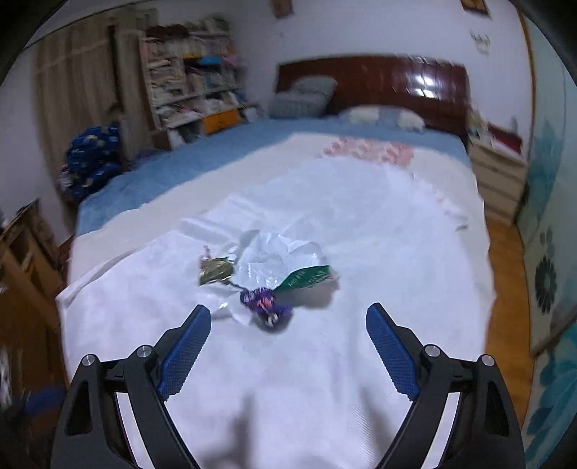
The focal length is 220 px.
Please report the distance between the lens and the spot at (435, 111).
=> 1.145 m
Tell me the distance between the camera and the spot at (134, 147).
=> 1.696 m
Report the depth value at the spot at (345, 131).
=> 1.101 m
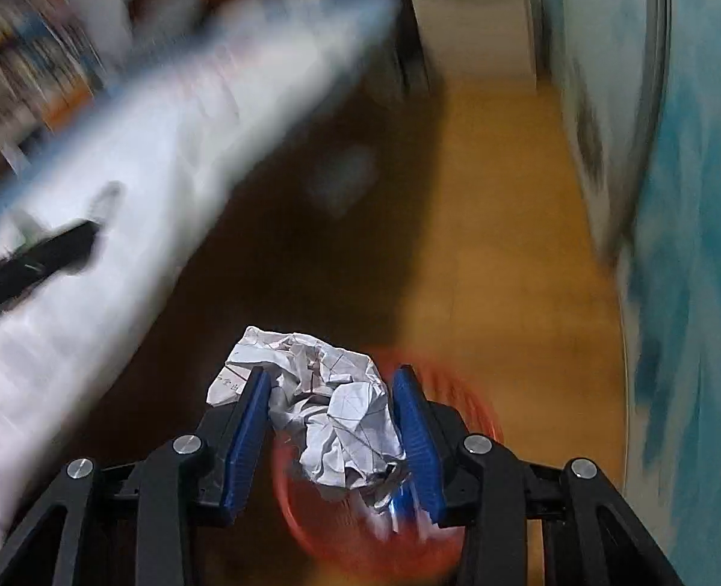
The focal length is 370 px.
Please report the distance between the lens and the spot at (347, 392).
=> 0.115 m
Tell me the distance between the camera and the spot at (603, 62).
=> 0.595 m
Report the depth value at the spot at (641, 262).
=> 0.579 m
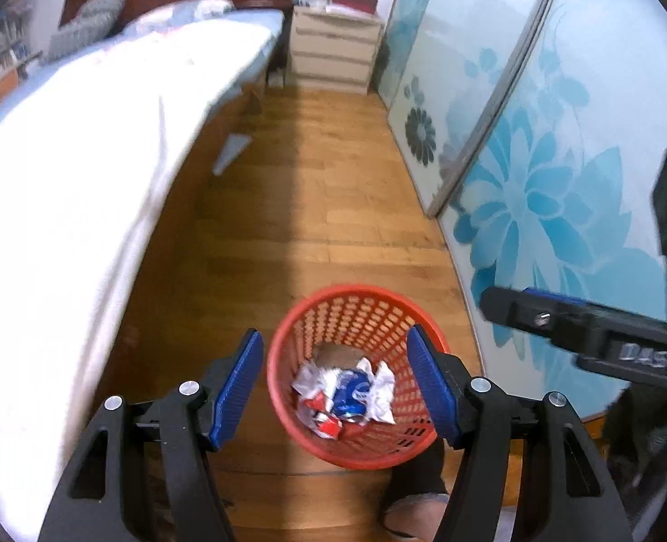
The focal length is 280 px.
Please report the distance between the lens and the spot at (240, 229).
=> 0.772 m
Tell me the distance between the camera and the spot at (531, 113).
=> 0.464 m
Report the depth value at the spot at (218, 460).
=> 0.441 m
